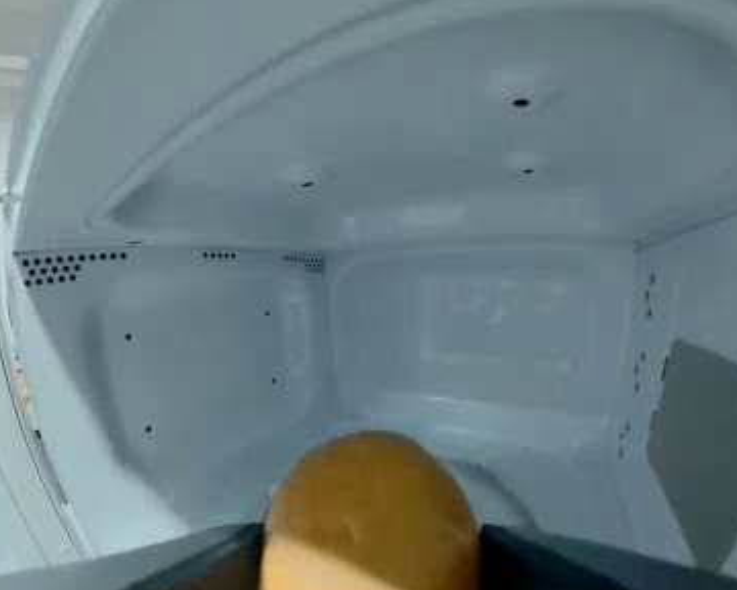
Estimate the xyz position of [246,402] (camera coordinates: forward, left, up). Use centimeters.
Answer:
(24.8, 10.8, -9.0)

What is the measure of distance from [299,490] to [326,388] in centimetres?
25.9

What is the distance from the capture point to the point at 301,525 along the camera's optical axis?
0.065 meters

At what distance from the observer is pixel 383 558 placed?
5.7 cm

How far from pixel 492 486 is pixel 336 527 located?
16.8 cm

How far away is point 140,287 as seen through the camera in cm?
16.9

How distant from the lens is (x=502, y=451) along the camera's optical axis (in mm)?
226

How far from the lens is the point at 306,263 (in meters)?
0.305

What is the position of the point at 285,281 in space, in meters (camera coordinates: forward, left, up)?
(0.292, 0.078, 0.014)

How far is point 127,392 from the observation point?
0.505 feet

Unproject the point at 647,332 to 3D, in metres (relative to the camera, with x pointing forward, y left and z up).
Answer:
(0.162, -0.182, -0.014)

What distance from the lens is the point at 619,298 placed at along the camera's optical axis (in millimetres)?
199

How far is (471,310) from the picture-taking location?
264 millimetres

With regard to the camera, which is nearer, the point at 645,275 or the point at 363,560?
the point at 363,560

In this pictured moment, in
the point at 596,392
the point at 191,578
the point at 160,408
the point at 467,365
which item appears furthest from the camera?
the point at 467,365

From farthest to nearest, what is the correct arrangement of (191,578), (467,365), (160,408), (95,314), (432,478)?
(467,365) > (160,408) > (95,314) > (432,478) > (191,578)

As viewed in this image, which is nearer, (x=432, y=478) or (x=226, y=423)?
(x=432, y=478)

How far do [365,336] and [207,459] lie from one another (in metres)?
0.187

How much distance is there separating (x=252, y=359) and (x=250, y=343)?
0.59 inches

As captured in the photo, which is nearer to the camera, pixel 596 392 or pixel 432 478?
pixel 432 478

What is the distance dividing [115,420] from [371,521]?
172mm

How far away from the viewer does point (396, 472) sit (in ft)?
0.248

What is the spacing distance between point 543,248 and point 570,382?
11.0 centimetres
